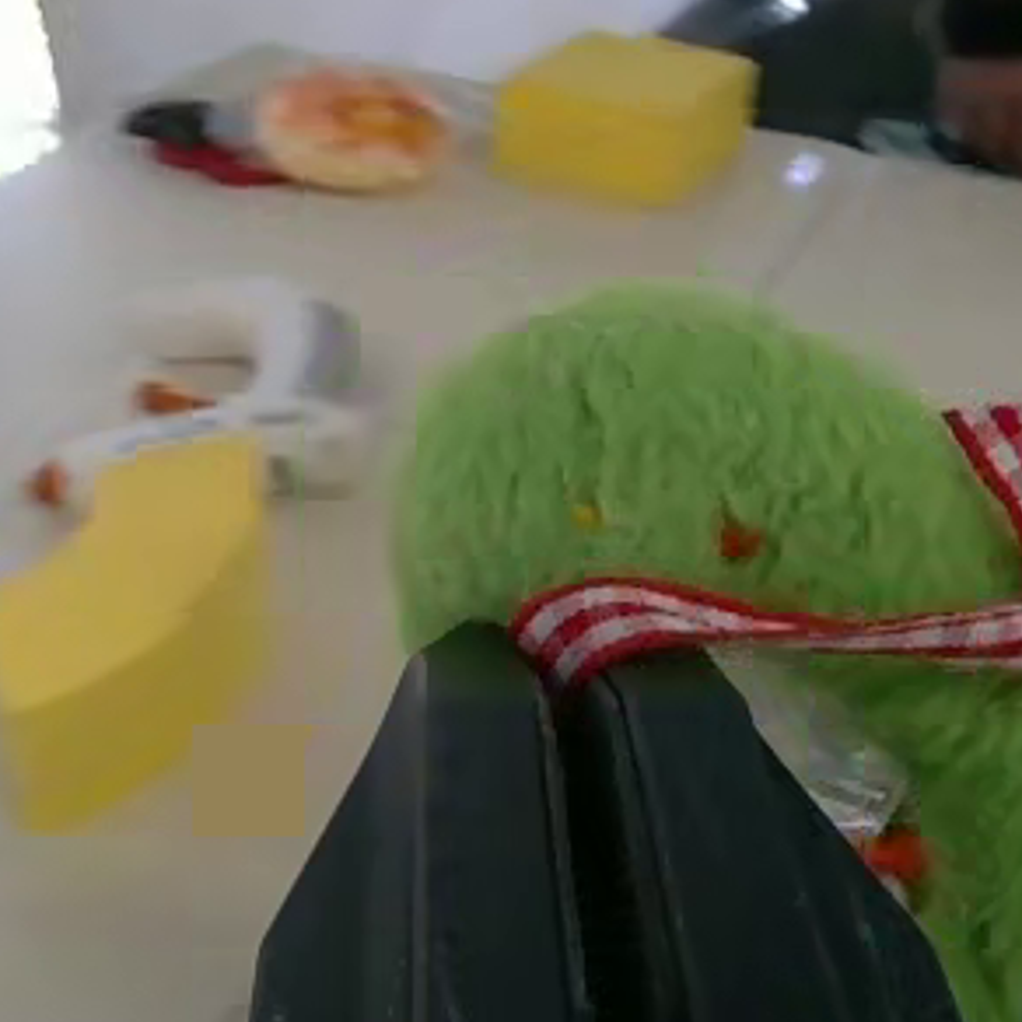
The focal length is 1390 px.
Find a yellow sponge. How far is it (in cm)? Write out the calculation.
Pixel: (117, 645)
Endpoints: (59, 554), (220, 719)
Size in pixels = √((220 - 59)² + (719 - 554)²) = 231 px
Real size ≈ 6.4 cm
Distance from the camera = focal length · real size / size in pixels = 1390 · 6.4 / 231 = 38.5 cm
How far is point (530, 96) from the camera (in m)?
0.690
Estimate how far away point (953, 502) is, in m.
0.114
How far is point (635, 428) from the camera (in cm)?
10.4
